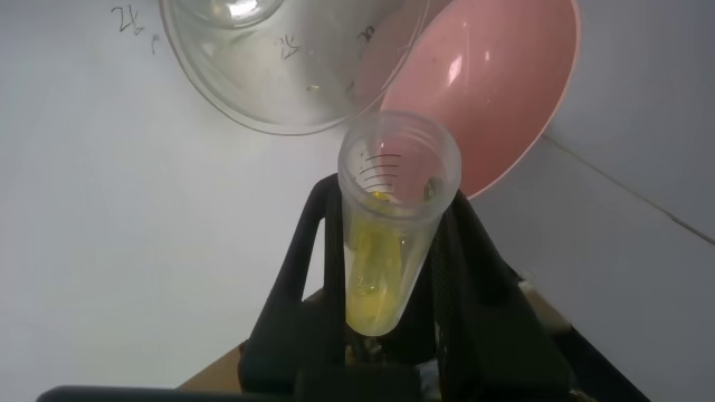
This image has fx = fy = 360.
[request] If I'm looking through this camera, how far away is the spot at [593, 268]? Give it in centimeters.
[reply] 45.5 centimeters.
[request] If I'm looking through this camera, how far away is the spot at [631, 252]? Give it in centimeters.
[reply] 38.7 centimeters.
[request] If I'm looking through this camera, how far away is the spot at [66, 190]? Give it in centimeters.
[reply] 20.0 centimeters.
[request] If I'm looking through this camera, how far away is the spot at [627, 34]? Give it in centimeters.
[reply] 25.4 centimeters.
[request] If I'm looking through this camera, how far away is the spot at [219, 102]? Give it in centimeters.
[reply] 21.2 centimeters.
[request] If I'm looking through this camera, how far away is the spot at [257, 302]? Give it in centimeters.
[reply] 34.8 centimeters.
